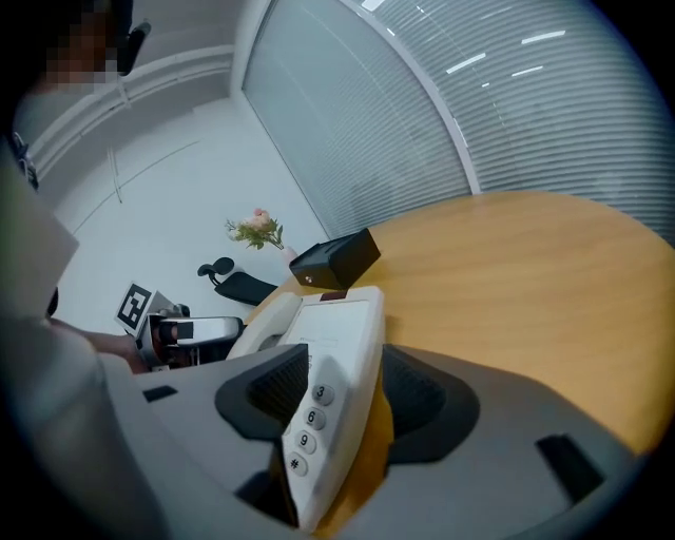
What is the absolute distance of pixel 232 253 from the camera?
1.169 metres

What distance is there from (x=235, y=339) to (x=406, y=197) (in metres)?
0.806

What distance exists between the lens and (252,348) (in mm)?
136

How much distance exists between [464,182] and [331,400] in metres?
0.739

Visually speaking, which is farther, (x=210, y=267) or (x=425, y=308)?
(x=210, y=267)

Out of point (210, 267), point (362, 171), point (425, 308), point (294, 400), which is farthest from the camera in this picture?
point (210, 267)

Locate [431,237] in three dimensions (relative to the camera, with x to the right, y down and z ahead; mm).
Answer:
(211, -69, 333)

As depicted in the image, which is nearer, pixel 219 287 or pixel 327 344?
pixel 327 344

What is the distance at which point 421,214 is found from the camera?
1.781ft

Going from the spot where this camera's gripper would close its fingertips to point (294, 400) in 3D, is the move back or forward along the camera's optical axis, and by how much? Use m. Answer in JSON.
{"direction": "back", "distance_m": 0.027}

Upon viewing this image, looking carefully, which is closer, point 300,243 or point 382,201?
point 382,201

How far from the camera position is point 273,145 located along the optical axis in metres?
1.101

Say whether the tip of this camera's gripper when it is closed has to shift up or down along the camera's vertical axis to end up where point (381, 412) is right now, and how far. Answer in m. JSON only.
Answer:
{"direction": "down", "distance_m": 0.066}

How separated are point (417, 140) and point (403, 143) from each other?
0.061 m

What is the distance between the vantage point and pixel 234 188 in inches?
45.11

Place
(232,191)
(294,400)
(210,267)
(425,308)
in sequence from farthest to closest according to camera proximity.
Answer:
(232,191), (210,267), (425,308), (294,400)

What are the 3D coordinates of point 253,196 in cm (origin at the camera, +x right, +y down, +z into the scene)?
(-75.2, -62.3, 122.7)

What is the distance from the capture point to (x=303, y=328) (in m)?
0.167

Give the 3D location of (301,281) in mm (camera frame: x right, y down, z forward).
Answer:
(-118, 40, 477)

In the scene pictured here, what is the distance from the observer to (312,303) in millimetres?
193

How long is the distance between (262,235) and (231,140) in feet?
4.649

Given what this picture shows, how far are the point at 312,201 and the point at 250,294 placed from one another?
2.832 ft

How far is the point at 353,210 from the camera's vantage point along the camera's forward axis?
38.84 inches

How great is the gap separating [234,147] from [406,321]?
1.840m

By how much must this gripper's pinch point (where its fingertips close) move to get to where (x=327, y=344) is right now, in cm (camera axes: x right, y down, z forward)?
(-0.4, 1.5, 2.7)

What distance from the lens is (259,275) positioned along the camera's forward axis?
50.25 inches

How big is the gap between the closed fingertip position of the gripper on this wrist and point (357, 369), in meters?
0.028
